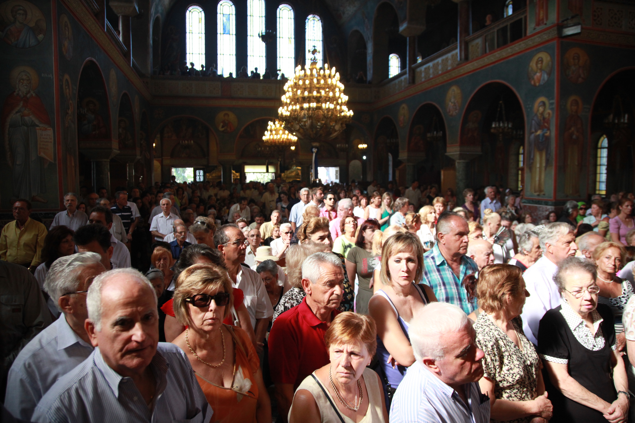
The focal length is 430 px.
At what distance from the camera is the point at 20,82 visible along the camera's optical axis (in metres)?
6.94

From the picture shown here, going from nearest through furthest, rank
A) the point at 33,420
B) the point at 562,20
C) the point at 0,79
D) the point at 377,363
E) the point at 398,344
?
the point at 33,420
the point at 398,344
the point at 377,363
the point at 0,79
the point at 562,20

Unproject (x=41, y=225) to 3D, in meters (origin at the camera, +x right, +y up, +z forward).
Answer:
(-3.38, -0.18, 5.23)

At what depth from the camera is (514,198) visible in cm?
1044

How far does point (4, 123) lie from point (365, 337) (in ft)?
24.1

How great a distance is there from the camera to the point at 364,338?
209 centimetres

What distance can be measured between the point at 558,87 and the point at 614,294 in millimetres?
8020

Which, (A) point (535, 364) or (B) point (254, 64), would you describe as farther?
(B) point (254, 64)

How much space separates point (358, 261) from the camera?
169 inches

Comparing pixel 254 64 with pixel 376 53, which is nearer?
pixel 376 53

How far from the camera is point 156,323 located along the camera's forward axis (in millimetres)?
1603

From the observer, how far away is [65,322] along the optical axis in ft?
6.52

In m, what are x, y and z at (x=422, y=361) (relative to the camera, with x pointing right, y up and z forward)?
(0.44, -0.63, 1.79)

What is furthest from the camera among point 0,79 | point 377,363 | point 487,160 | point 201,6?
point 201,6

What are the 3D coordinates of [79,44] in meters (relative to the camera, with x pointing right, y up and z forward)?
(-4.76, 3.35, 8.56)

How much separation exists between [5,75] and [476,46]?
39.2 feet

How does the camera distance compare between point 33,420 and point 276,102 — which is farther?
point 276,102

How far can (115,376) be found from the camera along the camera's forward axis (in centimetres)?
152

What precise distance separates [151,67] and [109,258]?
17.2 metres

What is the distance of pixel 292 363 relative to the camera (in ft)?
7.64

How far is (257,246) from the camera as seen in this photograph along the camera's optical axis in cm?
539

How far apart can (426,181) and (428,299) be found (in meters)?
19.6

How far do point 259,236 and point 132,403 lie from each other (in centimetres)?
387
